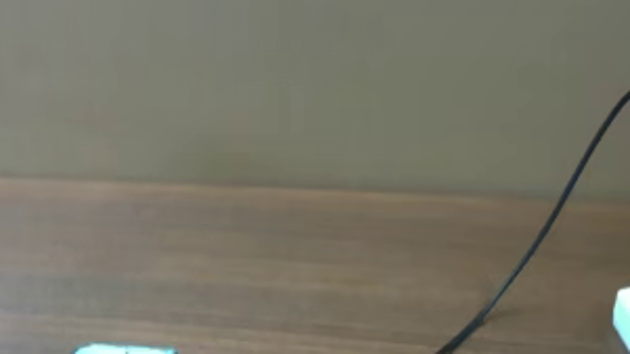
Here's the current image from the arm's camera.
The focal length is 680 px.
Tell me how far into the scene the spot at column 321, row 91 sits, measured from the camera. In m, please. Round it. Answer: 0.63 m
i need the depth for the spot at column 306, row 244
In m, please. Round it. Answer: 0.56 m
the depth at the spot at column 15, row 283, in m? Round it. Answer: 0.53 m
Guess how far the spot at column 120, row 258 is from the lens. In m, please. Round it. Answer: 0.56 m
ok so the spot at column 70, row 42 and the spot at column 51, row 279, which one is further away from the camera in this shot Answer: The spot at column 70, row 42
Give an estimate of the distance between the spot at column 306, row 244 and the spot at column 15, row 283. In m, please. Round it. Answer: 0.22 m
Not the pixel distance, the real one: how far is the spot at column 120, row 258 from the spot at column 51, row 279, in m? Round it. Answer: 0.05 m
